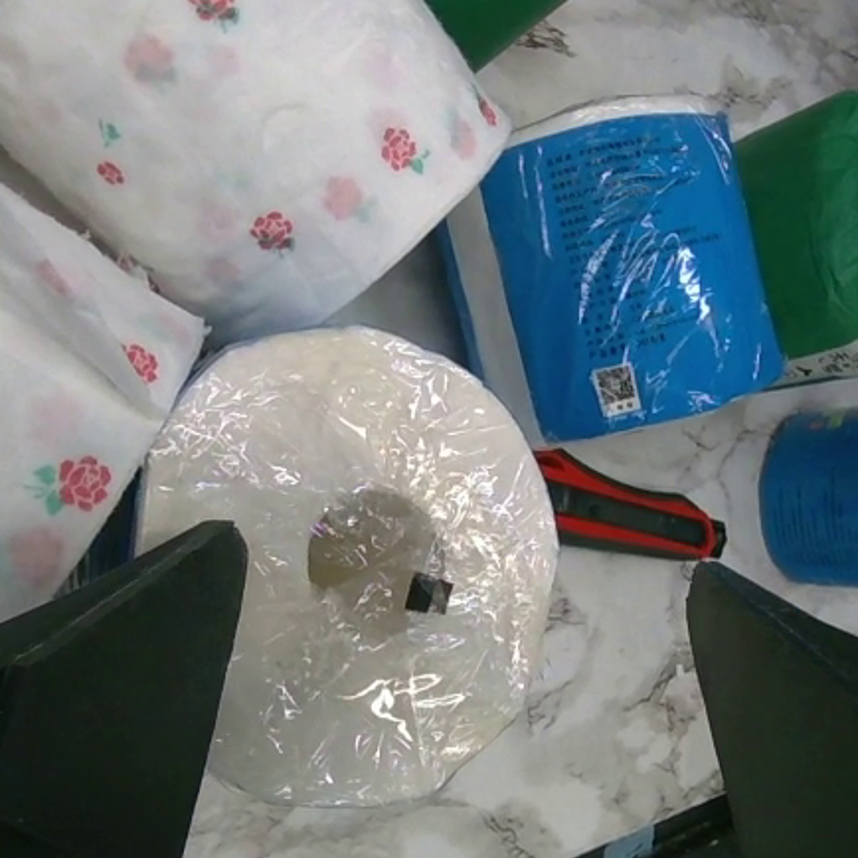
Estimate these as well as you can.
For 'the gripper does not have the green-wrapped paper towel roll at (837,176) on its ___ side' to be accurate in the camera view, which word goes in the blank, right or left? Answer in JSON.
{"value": "left"}
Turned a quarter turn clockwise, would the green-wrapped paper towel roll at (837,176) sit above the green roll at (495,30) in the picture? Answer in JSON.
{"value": "no"}
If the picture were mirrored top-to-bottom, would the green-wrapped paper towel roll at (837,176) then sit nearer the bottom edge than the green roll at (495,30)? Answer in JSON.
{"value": "no"}
